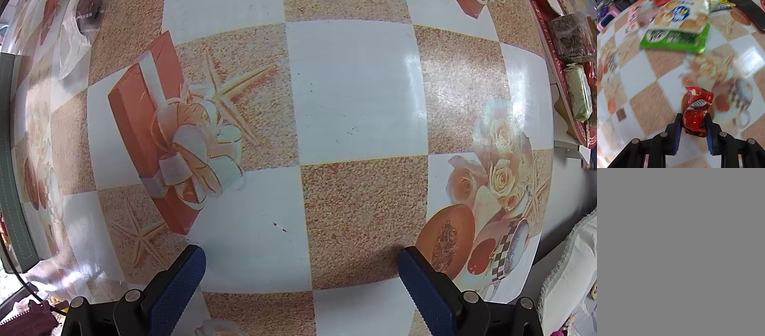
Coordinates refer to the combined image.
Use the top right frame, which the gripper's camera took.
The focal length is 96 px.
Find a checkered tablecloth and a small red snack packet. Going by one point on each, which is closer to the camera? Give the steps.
Checkered tablecloth: at (658, 110), depth ≈ 12.0 cm
Small red snack packet: at (696, 110), depth ≈ 9.9 cm
Comparison: 9.9 < 12.0
Answer: small red snack packet
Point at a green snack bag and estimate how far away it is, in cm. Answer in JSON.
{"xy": [676, 40], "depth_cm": 12.1}
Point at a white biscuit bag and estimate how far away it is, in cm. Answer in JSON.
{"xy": [681, 14], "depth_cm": 11.3}
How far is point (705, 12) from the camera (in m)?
0.110
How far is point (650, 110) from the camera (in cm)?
12.0
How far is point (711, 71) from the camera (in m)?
0.122
